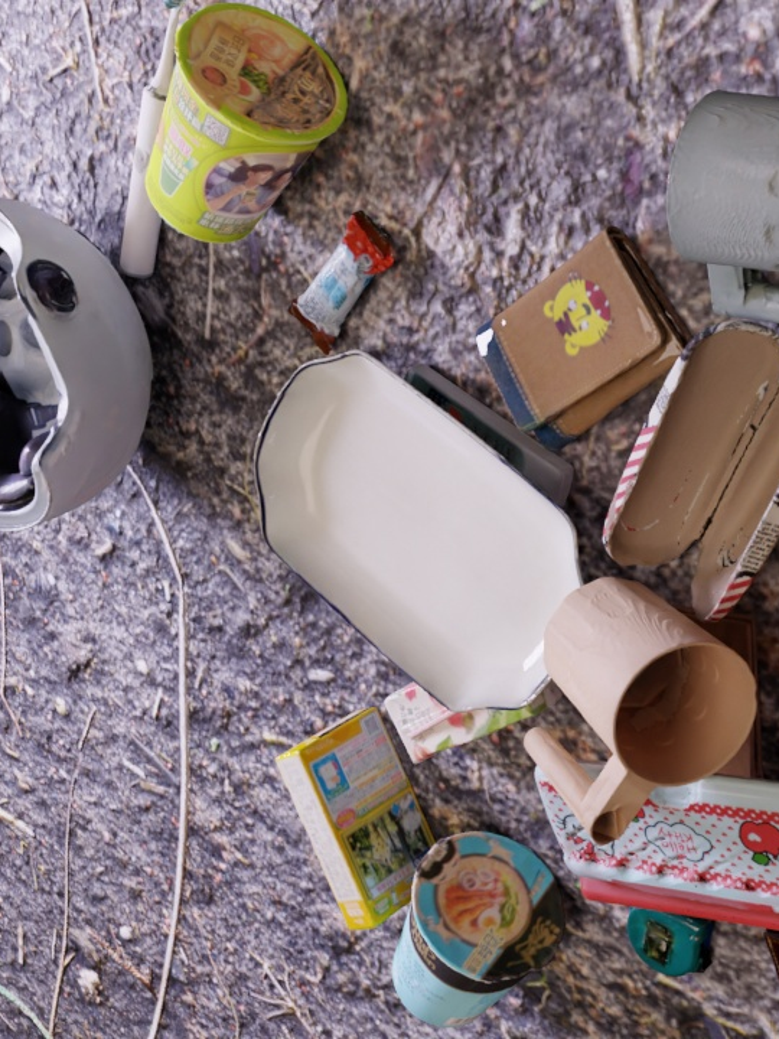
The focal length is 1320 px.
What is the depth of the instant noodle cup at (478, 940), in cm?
93.9
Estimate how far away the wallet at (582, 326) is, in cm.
76.9
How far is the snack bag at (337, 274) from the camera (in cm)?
87.8
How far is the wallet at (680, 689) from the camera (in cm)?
80.4
